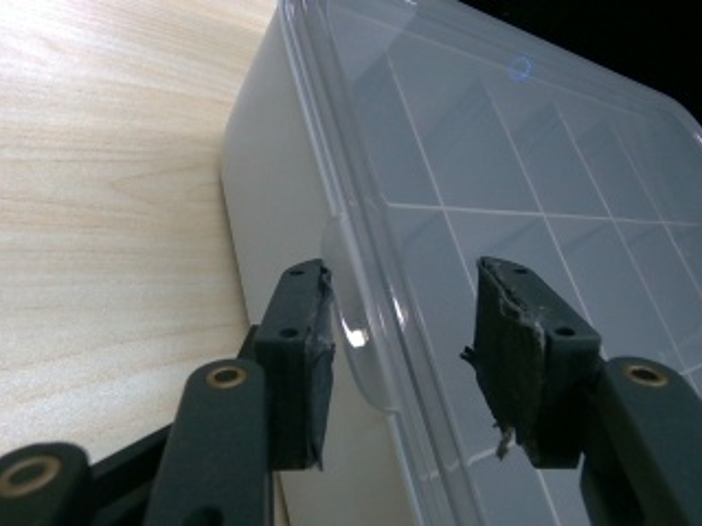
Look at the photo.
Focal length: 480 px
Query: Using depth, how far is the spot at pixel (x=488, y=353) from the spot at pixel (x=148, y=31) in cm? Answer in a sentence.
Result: The Euclidean distance from the spot at pixel (x=488, y=353) to the spot at pixel (x=148, y=31) measures 20.1cm.
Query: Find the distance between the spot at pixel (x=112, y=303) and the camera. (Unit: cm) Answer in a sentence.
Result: The distance from the camera to the spot at pixel (x=112, y=303) is 15.3cm.
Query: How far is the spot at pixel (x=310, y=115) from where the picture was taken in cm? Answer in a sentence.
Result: The estimated depth of the spot at pixel (x=310, y=115) from the camera is 10.9cm.
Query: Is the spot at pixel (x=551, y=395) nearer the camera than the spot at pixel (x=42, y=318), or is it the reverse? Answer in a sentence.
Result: Looking at the spot at pixel (x=551, y=395) and the spot at pixel (x=42, y=318), what sits nearer the lens is the spot at pixel (x=551, y=395).
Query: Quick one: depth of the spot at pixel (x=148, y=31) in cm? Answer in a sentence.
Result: The image puts the spot at pixel (x=148, y=31) at a depth of 20.8cm.
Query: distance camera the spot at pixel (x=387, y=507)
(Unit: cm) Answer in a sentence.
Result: The distance between the lens and the spot at pixel (x=387, y=507) is 8.9cm.
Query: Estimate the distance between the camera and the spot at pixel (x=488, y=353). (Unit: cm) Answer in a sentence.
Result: The spot at pixel (x=488, y=353) lies at roughly 9.1cm from the camera.
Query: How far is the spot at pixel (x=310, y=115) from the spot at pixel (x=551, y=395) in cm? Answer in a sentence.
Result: The spot at pixel (x=310, y=115) and the spot at pixel (x=551, y=395) are 7.7cm apart.
